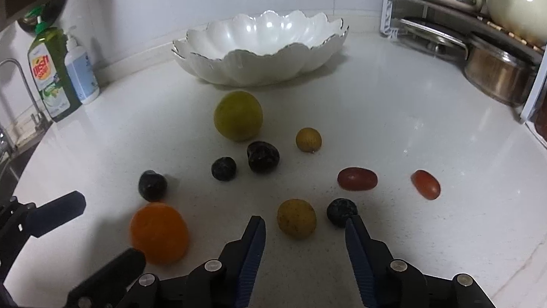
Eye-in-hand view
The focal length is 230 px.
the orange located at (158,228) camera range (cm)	12
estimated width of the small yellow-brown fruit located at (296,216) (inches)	1
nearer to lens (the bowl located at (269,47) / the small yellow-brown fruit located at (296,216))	small yellow-brown fruit
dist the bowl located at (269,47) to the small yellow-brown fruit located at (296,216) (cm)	37
